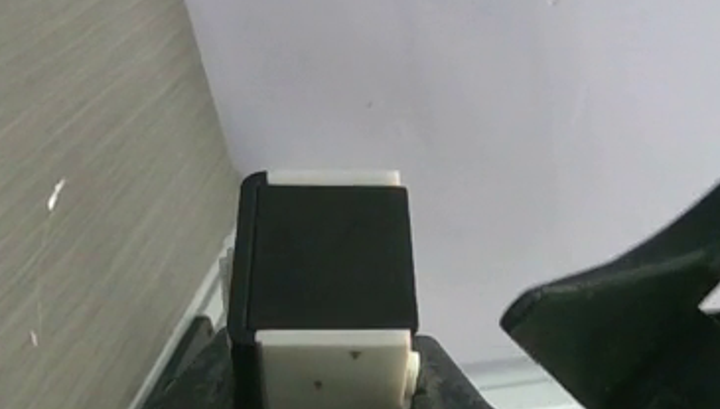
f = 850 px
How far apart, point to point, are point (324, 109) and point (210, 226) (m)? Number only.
0.159
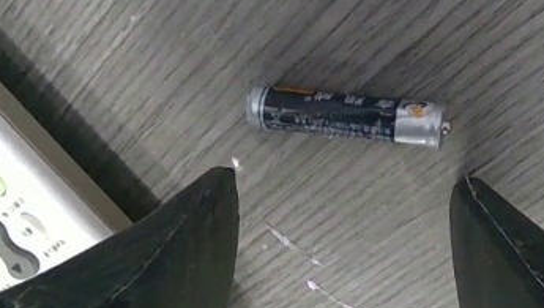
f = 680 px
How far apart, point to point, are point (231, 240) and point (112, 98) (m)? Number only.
0.053
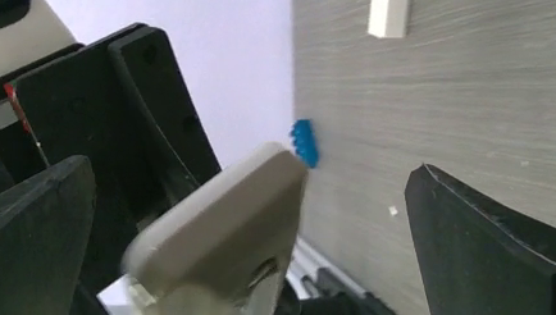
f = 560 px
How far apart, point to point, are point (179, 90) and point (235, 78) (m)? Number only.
0.682
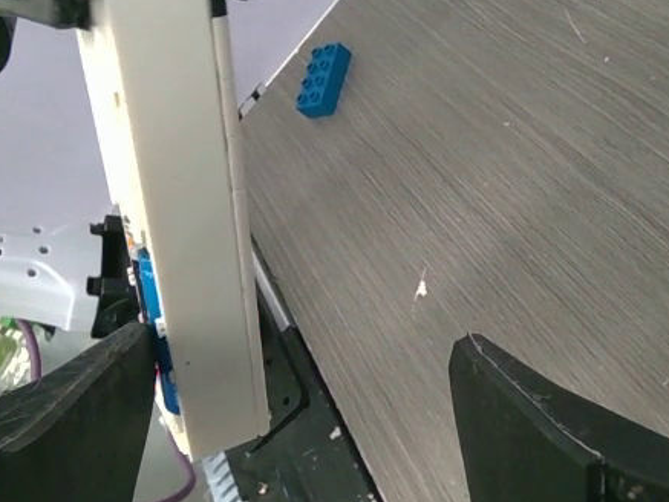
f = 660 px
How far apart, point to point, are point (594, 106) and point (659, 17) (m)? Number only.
0.065
